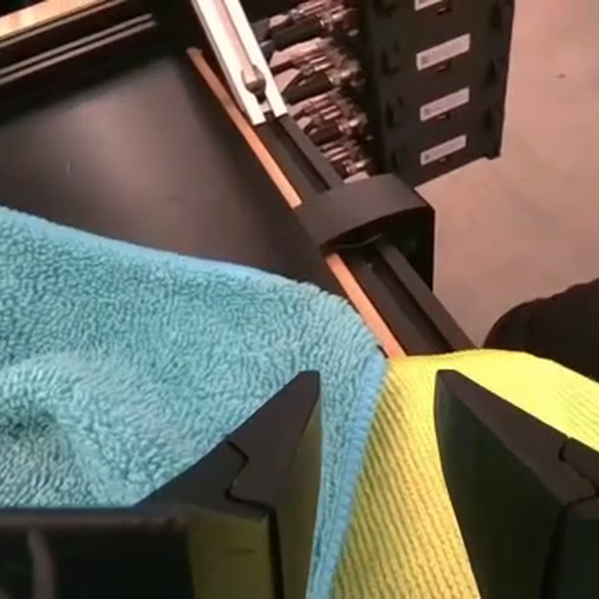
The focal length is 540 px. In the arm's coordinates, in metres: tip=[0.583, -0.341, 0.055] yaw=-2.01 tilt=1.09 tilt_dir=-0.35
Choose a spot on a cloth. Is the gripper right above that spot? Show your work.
Cloth: at (405, 554)
Where the gripper would land: (394, 472)
Gap right in the picture: about 0.000 m
Gap up in the picture: about -0.019 m
Picture right, in the arm's axes = (cos(yaw), sin(yaw)) = (cos(-2.01), sin(-2.01)) = (-0.425, -0.905)
Picture up, in the arm's axes = (-sin(yaw), cos(yaw)) = (0.905, -0.425)
Move = gap right * picture right + gap up * picture up = 0.000 * (-0.425, -0.905) + (-0.019) * (0.905, -0.425) = (-0.017, 0.008) m
New position = tip + move = (0.583, -0.341) + (-0.017, 0.008) = (0.566, -0.333) m
Length of the move = sqrt((-0.017)^2 + 0.008^2) = 0.019 m
Lined up (within 0.02 m)? 0.019 < 0.02, so yes
